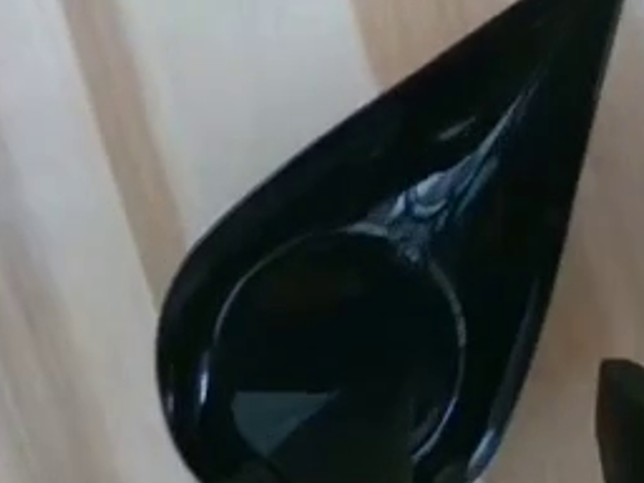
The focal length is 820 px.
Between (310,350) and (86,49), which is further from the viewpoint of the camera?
(86,49)

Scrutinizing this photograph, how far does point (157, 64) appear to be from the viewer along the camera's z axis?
0.132 meters

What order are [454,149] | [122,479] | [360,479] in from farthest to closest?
[122,479] → [454,149] → [360,479]

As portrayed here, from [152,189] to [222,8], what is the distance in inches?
1.23

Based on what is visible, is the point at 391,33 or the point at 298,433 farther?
the point at 391,33

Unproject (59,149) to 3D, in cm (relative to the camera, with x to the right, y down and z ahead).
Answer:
(-4.2, -1.5, 14.0)

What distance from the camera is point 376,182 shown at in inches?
4.20

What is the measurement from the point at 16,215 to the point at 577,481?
103 millimetres

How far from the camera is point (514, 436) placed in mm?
127

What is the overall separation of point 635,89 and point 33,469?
12.3 cm

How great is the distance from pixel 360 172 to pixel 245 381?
0.033 metres

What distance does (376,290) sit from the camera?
4.27 inches

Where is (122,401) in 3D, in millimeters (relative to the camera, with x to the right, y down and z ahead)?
(-34, 28, 147)

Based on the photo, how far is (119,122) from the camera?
5.34 inches

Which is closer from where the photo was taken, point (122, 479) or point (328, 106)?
point (328, 106)

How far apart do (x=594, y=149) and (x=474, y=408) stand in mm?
41

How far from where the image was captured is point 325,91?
125mm

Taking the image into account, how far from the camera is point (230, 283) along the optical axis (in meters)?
0.115

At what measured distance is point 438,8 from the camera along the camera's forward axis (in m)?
0.117

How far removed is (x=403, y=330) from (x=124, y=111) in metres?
0.060

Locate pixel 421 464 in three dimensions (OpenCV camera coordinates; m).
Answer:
(0.014, 0.031, 0.111)

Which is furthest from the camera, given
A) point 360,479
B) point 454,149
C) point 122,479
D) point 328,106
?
point 122,479

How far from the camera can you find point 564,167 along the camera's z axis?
0.348 feet
